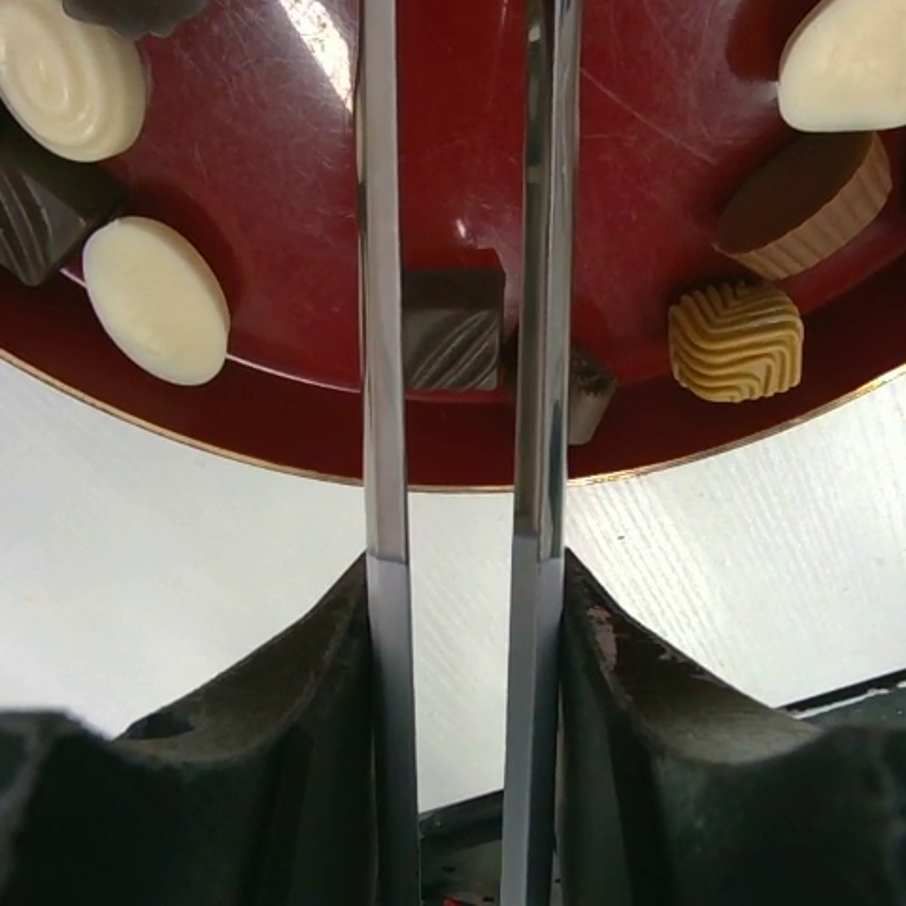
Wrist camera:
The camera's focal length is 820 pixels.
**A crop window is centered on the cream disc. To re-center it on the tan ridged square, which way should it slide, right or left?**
right

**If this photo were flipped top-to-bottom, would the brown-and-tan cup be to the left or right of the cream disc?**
right

